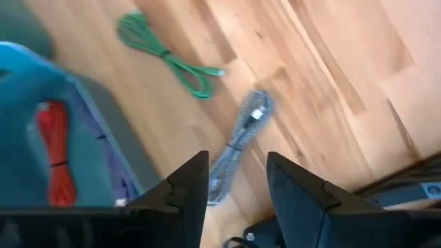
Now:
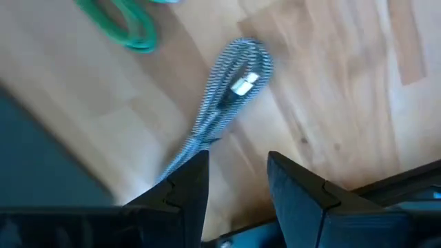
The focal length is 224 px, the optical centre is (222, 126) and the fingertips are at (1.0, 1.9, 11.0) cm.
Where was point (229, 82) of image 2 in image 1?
[249, 112]
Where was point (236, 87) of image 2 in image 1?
[254, 114]
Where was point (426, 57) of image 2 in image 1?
[361, 98]
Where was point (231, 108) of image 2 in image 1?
[251, 128]
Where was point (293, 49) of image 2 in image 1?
[285, 97]
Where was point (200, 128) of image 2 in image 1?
[232, 140]
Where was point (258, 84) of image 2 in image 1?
[266, 113]
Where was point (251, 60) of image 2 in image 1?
[261, 100]
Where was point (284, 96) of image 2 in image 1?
[283, 124]
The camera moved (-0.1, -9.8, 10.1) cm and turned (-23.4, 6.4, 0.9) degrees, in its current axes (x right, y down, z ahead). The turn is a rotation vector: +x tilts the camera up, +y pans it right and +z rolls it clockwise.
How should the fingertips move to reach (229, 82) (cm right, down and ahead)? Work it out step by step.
In image 1: (249, 112)
Lens distortion: small
With the camera's turn undone = (249, 112) rotated by (23.4, -6.4, -0.9) degrees = (224, 12)
Disparity in y = 12 − 82 = -70 px
Pixels from centre = 12 − 126 = -114 px
Depth = (focal length × move down − pixels from centre × move ahead) / disparity = (224 × (-9.8) − (-114) × 10.1) / (-70) = (-2195.2 − (-1151.4)) / (-70) = -1043.8 / (-70) = 14.9 cm
Right of the camera = (x − centre x) × depth / focal length = (229 − 222) × 14.9 / 224 = 0.5 cm
Down from the camera = (y − centre y) × depth / focal length = (82 − 126) × 14.9 / 224 = -2.9 cm
Offset = (right, down, depth) − fingertips = (0.5, -2.9, 14.9) − (1.0, 1.9, 11.0) = (-0.5, -4.8, 3.9) cm
Between the fingers? no
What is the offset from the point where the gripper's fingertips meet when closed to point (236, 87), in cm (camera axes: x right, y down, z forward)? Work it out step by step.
In image 1: (254, 114)
Lens distortion: small
With the camera's turn undone = (254, 114) rotated by (23.4, -6.4, -0.9) degrees = (230, 15)
Disparity in y = 15 − 87 = -72 px
Pixels from centre = 15 − 126 = -111 px
Depth = (focal length × move down − pixels from centre × move ahead) / disparity = (224 × (-9.8) − (-111) × 10.1) / (-72) = (-2195.2 − (-1121.1)) / (-72) = -1074.1 / (-72) = 14.9 cm
Right of the camera = (x − centre x) × depth / focal length = (236 − 222) × 14.9 / 224 = 0.9 cm
Down from the camera = (y − centre y) × depth / focal length = (87 − 126) × 14.9 / 224 = -2.6 cm
Offset = (right, down, depth) − fingertips = (0.9, -2.6, 14.9) − (1.0, 1.9, 11.0) = (-0.1, -4.5, 3.9) cm
Between the fingers? no
